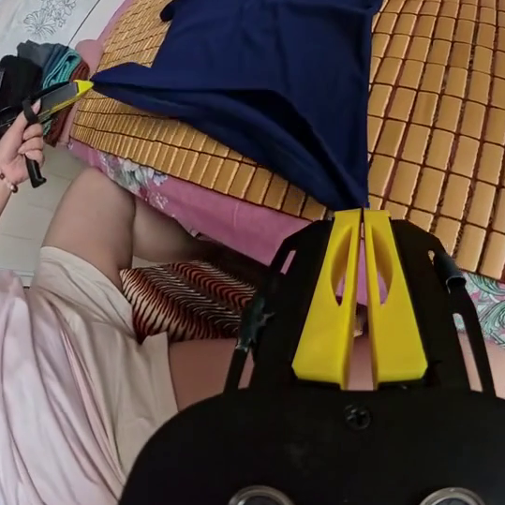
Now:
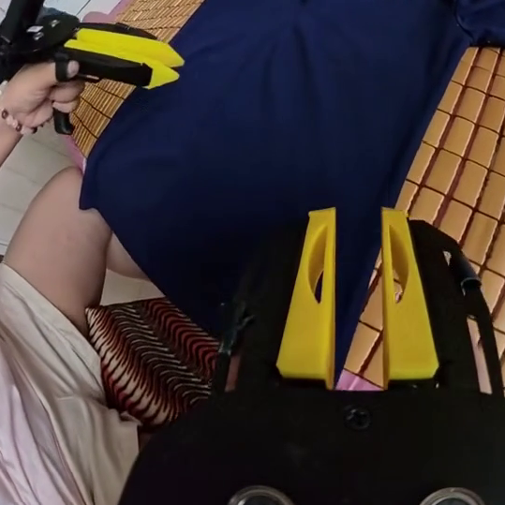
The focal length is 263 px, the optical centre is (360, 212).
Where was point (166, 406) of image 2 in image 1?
[192, 327]
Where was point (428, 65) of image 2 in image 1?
[369, 6]
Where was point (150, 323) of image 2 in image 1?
[177, 275]
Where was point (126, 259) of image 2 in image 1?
[151, 240]
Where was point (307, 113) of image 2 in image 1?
[282, 59]
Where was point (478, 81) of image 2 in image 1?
[410, 8]
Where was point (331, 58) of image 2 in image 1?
[294, 20]
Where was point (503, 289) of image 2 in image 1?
[454, 142]
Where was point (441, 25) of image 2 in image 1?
out of view
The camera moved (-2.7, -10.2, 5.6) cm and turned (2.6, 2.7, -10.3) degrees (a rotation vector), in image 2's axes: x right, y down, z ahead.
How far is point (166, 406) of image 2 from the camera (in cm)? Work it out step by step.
Match in image 1: (192, 327)
Lens distortion: too large to triangulate
Estimated depth ≈ 19.7 cm
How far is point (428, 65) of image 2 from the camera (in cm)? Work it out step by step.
Match in image 1: (369, 6)
Lens distortion: too large to triangulate
Estimated depth ≈ 25.1 cm
